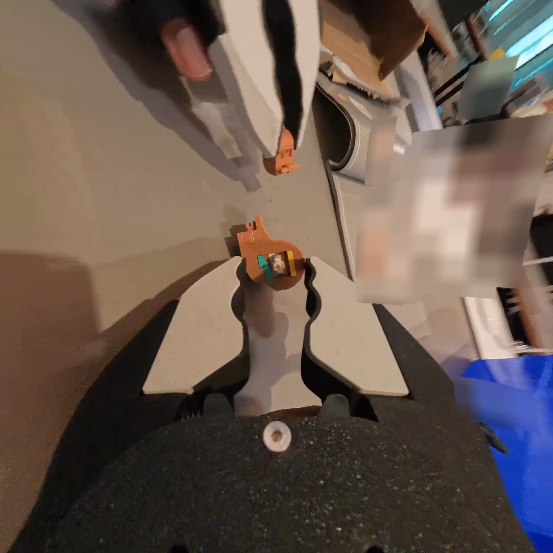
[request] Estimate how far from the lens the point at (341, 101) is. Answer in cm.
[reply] 23.7 centimetres
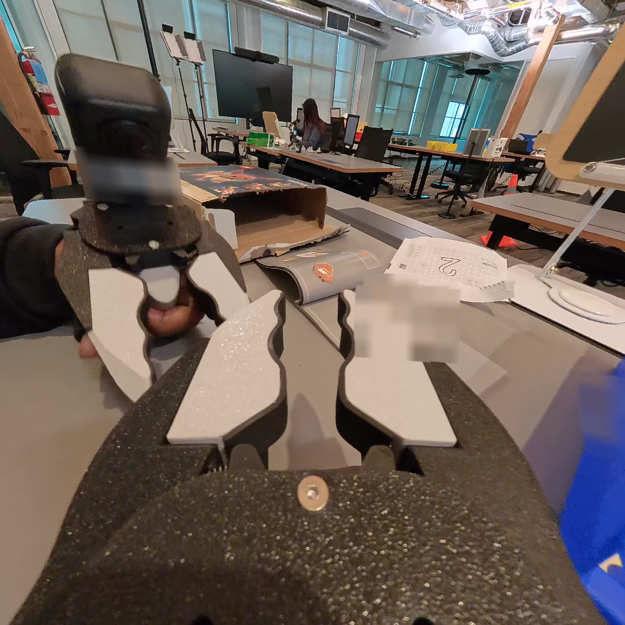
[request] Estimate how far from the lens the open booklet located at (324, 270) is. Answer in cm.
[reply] 31.7 centimetres
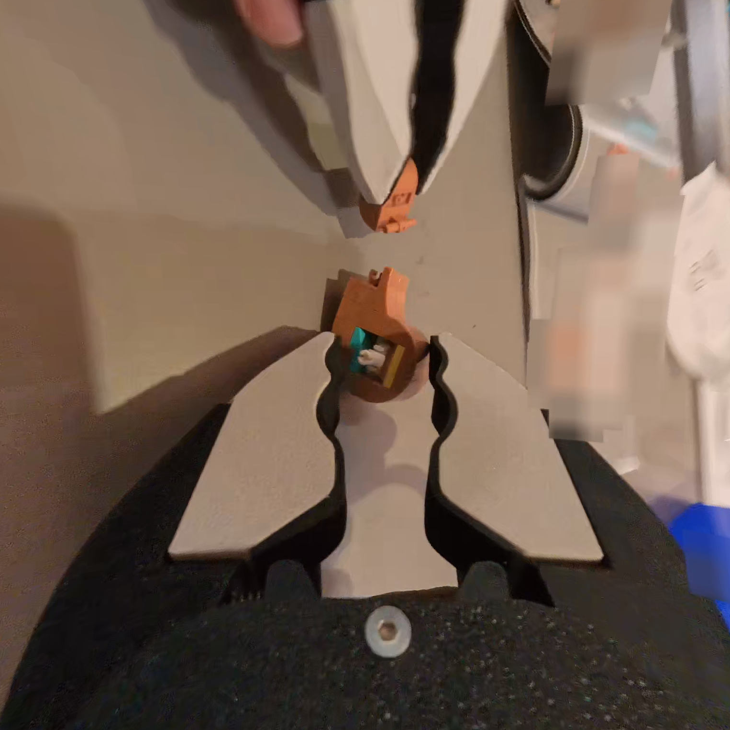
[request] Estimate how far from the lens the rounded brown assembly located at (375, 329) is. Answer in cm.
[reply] 13.9 centimetres
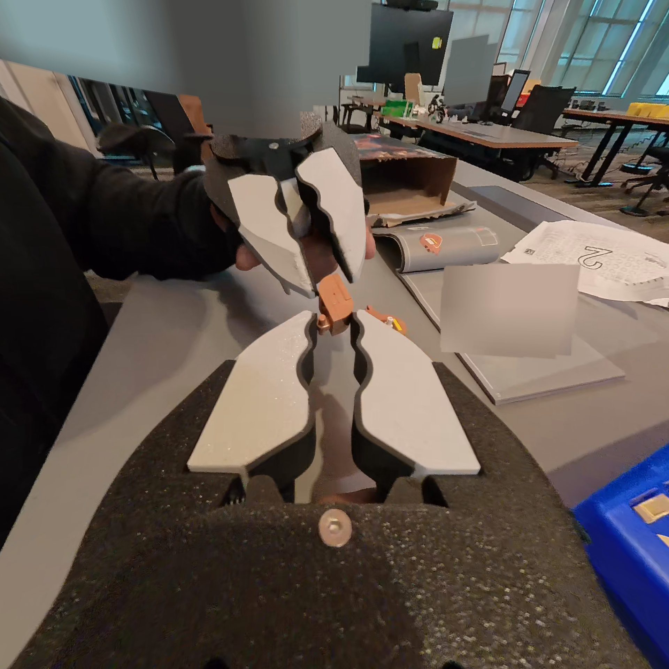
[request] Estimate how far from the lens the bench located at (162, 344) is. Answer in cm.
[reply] 24.8 centimetres
